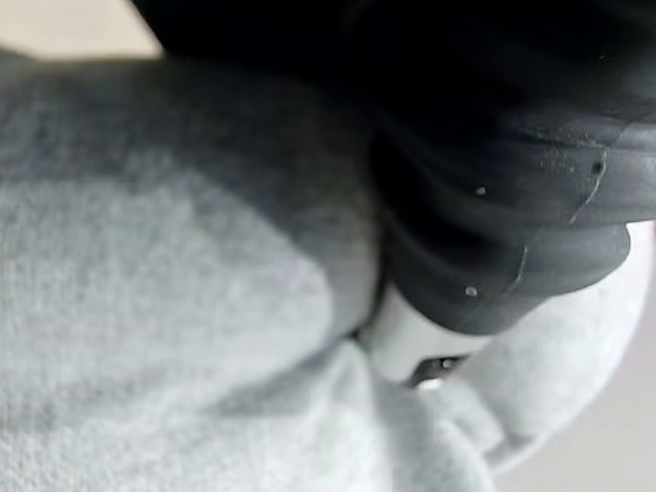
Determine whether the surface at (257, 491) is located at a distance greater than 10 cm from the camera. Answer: No.
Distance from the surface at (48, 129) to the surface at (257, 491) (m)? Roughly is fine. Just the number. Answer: 0.07
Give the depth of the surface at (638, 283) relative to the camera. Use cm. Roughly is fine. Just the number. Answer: 9
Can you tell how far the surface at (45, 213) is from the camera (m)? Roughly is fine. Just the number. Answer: 0.07
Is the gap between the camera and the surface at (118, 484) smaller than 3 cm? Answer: No.
